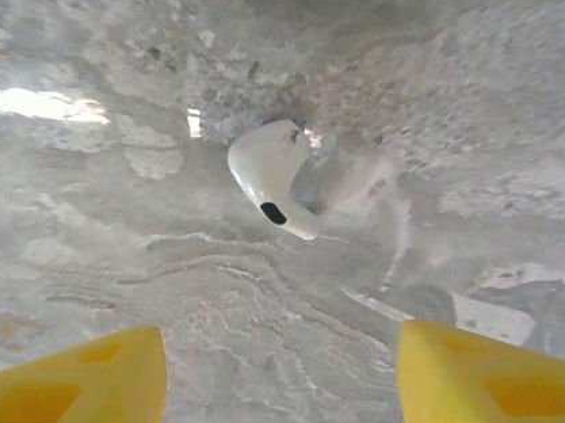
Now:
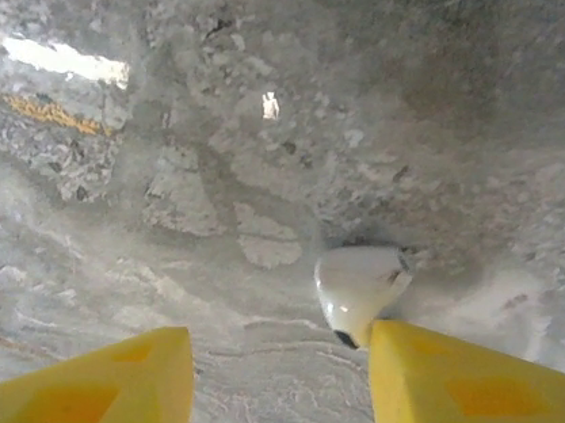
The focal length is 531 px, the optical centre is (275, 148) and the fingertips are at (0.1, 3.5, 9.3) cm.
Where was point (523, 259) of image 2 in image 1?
[373, 144]
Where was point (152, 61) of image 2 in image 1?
out of view
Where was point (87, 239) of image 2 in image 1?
out of view
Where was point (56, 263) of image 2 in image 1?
out of view
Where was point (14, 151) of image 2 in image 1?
out of view
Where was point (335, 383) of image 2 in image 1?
[239, 299]
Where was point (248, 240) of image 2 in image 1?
[134, 153]
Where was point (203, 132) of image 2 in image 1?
[77, 45]
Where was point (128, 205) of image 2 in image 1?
[18, 128]
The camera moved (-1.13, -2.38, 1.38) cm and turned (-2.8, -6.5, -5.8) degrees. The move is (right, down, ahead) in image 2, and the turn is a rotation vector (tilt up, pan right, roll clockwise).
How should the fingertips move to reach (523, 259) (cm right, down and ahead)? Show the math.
Same point in image 1: (373, 144)
Lens distortion: small
Corrected for the turn = (373, 144) rotated by (2.8, 6.5, 5.8) degrees = (438, 131)
Disparity in y = 131 - 259 = -128 px
Pixels from centre = 131 - 148 = -17 px
Depth = (focal length × move down - pixels from centre × move ahead) / disparity = (531 × (-2.38) - (-17) × 1.38) / (-128) = (-1263.78 - (-23.46)) / (-128) = -1240.32 / (-128) = 9.7 cm
Right of the camera = (x - centre x) × depth / focal length = (523 - 275) × 9.7 / 531 = 4.5 cm
Down from the camera = (y - centre y) × depth / focal length = (259 - 148) × 9.7 / 531 = 2.0 cm
From the fingertips = (right, down, depth) - fingertips = (4.5, 2.0, 9.7) - (0.1, 3.5, 9.3) = (4.4, -1.5, 0.4) cm
Between the fingers? maybe
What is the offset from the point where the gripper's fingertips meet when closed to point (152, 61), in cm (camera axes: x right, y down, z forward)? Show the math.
Same point in image 1: out of view, so can't triangulate
Depth ≈ 7.7 cm
Right of the camera = (x - centre x) × depth / focal length = (152 - 275) × 7.7 / 531 = -1.8 cm
Down from the camera = (y - centre y) × depth / focal length = (61 - 148) × 7.7 / 531 = -1.3 cm
From the fingertips = (right, down, depth) - fingertips = (-1.8, -1.3, 7.7) - (0.1, 3.5, 9.3) = (-1.9, -4.8, -1.6) cm
Between the fingers? no
